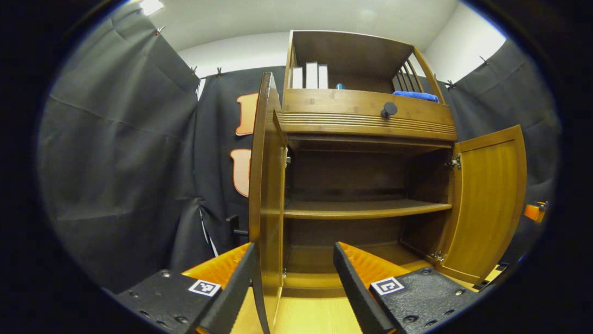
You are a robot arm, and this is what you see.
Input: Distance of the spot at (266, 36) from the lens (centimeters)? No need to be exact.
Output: 152 centimeters
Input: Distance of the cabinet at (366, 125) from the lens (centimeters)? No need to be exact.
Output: 41 centimeters
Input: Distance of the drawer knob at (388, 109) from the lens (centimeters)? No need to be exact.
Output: 37 centimeters
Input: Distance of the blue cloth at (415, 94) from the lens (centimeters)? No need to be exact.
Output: 43 centimeters
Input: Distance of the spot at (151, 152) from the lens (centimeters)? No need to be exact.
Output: 57 centimeters
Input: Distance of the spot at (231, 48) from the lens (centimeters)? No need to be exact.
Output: 152 centimeters
